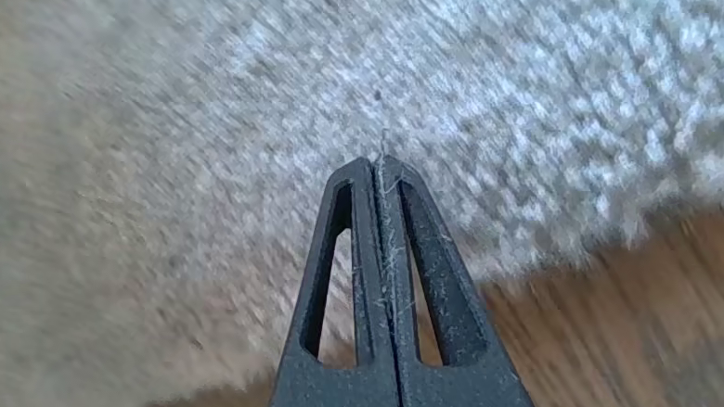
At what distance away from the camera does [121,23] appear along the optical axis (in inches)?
5.62

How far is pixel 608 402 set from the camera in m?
0.142

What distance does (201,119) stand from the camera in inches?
5.70

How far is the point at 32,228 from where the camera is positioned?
0.187 metres

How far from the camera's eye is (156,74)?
0.145 metres

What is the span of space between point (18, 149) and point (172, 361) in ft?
0.264

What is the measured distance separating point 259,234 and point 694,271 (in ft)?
0.319

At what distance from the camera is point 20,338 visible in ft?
0.710

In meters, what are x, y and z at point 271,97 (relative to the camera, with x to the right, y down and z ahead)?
(-0.021, -0.024, 0.136)

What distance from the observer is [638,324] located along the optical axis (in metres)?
0.131

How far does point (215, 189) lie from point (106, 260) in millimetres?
53

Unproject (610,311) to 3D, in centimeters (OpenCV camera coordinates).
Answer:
(5.4, 2.4, 13.3)

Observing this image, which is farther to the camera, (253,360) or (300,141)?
(253,360)

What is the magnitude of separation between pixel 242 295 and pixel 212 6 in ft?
0.248

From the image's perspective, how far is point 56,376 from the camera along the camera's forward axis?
217 mm

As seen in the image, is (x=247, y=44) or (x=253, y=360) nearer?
(x=247, y=44)

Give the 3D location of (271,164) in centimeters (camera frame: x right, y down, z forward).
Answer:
(-2.2, -0.9, 14.3)

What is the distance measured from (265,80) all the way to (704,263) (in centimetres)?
9.8

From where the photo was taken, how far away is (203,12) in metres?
0.133

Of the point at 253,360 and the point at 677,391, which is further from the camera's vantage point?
the point at 253,360

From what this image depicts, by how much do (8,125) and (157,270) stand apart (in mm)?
63
